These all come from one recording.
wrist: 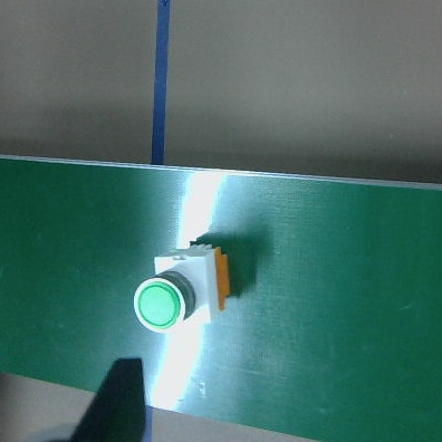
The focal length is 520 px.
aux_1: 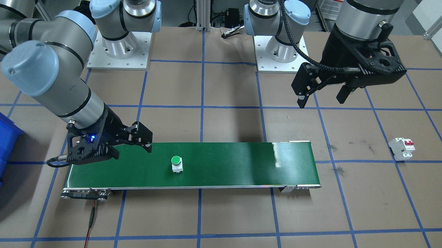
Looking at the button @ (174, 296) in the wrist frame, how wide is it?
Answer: Approximately 1.1 inches
